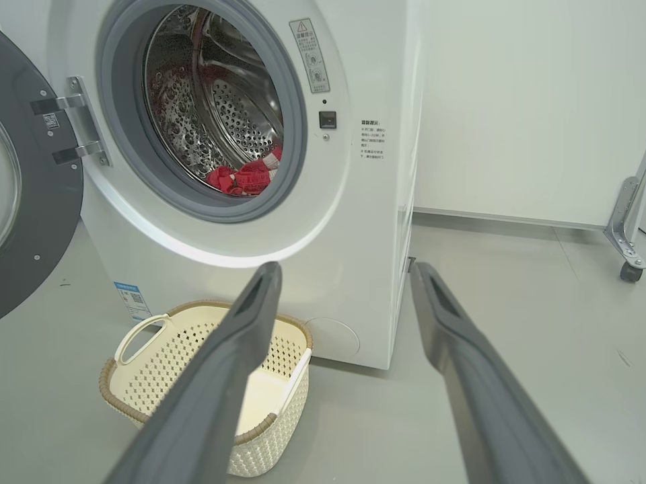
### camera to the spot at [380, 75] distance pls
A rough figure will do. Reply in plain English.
From the lens, the spot at [380, 75] is about 0.37 metres away.

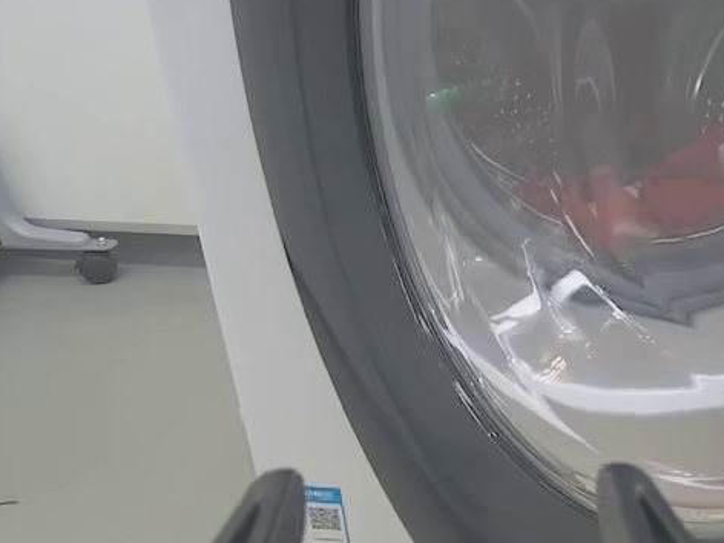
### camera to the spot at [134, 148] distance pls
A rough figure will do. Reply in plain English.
From the lens, the spot at [134, 148] is about 1.23 metres away.

